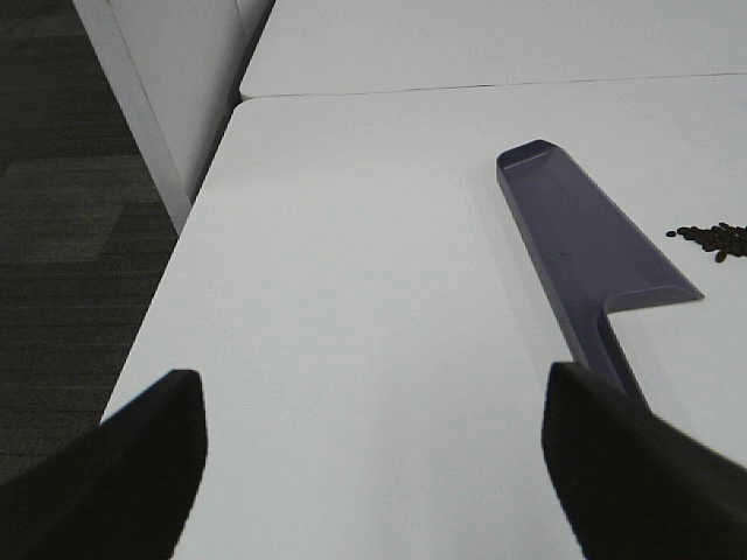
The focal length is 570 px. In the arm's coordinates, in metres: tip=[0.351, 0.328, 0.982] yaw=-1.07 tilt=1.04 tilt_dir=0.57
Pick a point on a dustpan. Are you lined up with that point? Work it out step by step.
Dustpan: at (590, 250)
Spot straight below the gripper: below the image
Offset right in the image ≈ 0.169 m
Offset up in the image ≈ 0.271 m
Image right, in the arm's axes = (cos(yaw), sin(yaw)) = (cos(-1.07), sin(-1.07)) = (0.480, -0.877)
Image up, in the arm's axes = (-sin(yaw), cos(yaw)) = (0.877, 0.480)
Move = offset right · image right + offset up · image up = 0.169 · (0.480, -0.877) + 0.271 · (0.877, 0.480) = (0.319, -0.018) m
Goal = tip + move = (0.351, 0.328) + (0.319, -0.018) = (0.670, 0.310) m
Length of the move = √(0.319² + (-0.018)²) = 0.320 m
Lined up (within 0.02 m)? 0.320 ≥ 0.02, so no
